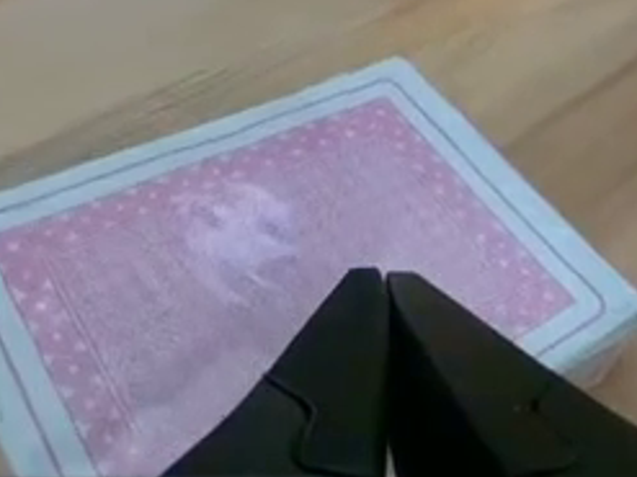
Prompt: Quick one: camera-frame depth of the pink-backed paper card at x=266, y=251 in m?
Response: 0.125

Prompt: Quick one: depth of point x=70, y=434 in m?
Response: 0.104

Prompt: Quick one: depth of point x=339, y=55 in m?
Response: 0.190

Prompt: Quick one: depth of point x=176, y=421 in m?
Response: 0.107

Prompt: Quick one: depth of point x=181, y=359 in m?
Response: 0.113

